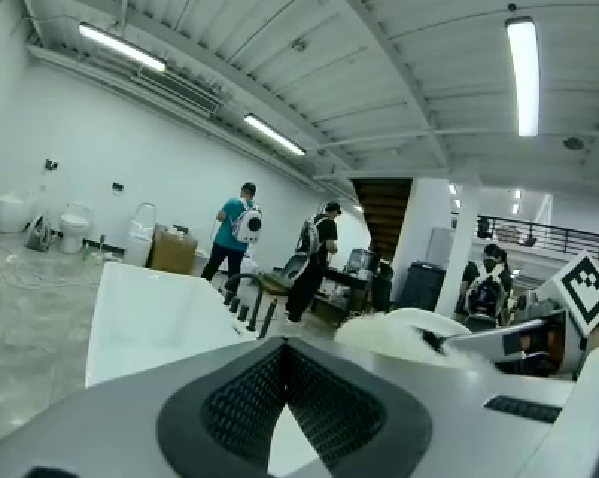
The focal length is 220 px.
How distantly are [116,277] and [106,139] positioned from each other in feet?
9.39

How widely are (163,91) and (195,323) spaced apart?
10.545 ft

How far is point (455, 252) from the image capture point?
2.62 meters

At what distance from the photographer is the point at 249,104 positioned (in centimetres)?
302.6

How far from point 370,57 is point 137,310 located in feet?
9.12

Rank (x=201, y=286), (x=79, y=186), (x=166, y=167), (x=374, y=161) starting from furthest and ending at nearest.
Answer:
(x=374, y=161)
(x=166, y=167)
(x=79, y=186)
(x=201, y=286)

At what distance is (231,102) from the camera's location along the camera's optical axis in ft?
9.88

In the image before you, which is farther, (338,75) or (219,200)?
(219,200)

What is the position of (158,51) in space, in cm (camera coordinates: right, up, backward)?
(-175.0, 239.1, -201.3)

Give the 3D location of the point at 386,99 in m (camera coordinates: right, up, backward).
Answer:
(0.993, 1.547, -2.193)

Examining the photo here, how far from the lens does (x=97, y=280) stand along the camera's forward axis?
1.86 meters

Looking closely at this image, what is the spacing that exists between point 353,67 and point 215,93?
2067 millimetres

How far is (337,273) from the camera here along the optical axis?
315.4cm

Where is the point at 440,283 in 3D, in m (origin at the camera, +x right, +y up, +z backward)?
(2.029, -0.651, -2.978)

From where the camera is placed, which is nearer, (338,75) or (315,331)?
(338,75)

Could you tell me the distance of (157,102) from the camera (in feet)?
8.67

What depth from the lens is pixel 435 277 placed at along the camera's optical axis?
3.03m

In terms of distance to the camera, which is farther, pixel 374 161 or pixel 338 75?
pixel 374 161

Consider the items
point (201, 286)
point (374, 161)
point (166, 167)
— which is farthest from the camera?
point (374, 161)

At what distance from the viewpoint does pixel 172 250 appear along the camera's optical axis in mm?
2885

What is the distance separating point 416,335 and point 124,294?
158.3cm

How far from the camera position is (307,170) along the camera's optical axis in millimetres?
4927

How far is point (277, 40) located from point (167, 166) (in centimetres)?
263.3
